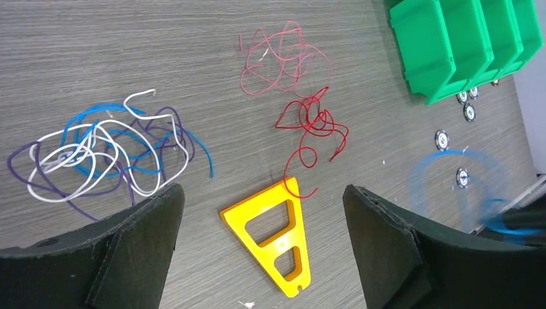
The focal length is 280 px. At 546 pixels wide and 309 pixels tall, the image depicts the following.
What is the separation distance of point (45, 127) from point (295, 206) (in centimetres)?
25.4

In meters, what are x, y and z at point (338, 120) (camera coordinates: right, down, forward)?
(0.093, -0.049, 0.392)

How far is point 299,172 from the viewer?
0.353 meters

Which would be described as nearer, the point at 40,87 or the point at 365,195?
the point at 365,195

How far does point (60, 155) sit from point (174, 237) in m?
0.165

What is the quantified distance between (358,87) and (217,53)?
218 millimetres

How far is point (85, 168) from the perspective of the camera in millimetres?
234

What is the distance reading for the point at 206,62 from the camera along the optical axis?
308mm

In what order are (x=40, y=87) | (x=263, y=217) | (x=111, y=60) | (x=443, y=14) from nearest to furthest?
(x=40, y=87), (x=111, y=60), (x=263, y=217), (x=443, y=14)

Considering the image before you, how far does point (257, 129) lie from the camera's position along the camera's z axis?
0.330 meters

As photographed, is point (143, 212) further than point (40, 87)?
No

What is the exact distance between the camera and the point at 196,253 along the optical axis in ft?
0.933

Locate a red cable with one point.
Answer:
(312, 126)

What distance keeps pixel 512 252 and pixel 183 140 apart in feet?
0.902

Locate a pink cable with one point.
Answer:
[283,58]

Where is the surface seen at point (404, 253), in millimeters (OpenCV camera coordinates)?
(40, 30, 85)

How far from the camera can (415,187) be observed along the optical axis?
1.503ft

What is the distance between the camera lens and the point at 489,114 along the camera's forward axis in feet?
1.969

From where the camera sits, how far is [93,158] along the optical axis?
215 mm
